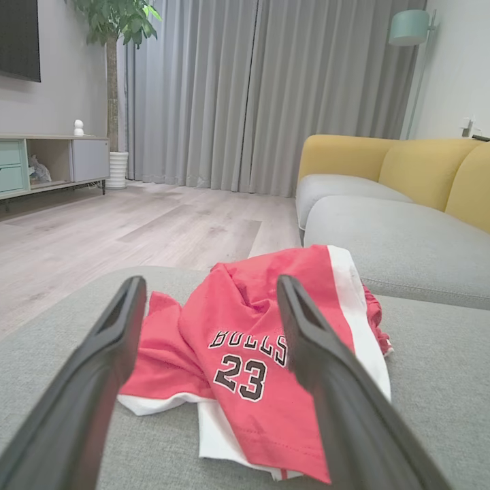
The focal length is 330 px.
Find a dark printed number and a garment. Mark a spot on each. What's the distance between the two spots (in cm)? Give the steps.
Dark printed number: at (255, 366), depth ≈ 24.5 cm
Garment: at (213, 346), depth ≈ 25.6 cm
Gap in the image plane ≈ 3.3 cm
Depth gap = 25.6 - 24.5 = 1.1 cm
Distance = √(gap in the image plane² + depth gap²) = √(3.3² + 1.1²) = 3.5 cm
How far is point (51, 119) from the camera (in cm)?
269.1
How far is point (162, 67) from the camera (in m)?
3.580
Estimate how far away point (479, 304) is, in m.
0.602
